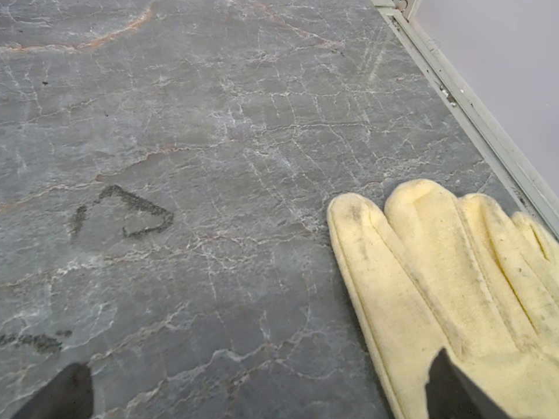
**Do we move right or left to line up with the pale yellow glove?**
Right, as far as I can tell.

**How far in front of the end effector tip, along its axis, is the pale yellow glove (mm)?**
Around 83mm forward.

